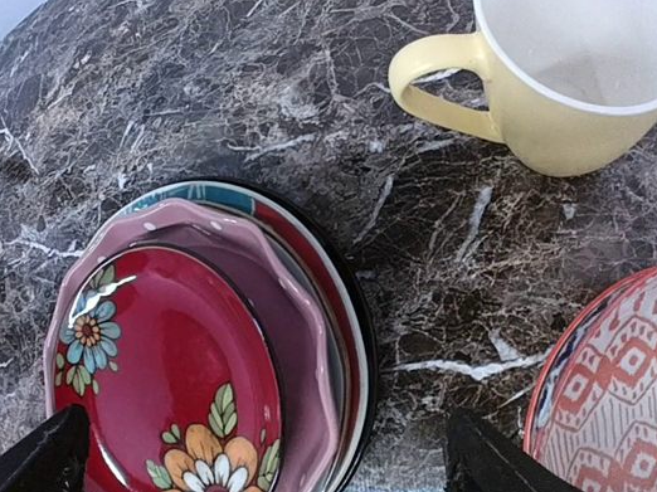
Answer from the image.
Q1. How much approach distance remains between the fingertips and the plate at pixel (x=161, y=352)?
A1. 9.4 centimetres

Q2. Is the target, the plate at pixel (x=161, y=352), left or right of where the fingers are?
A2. Left

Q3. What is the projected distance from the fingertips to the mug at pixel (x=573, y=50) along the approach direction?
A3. 12.2 centimetres

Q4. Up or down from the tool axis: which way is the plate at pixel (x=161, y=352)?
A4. Down

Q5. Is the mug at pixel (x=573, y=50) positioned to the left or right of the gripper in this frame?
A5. Right

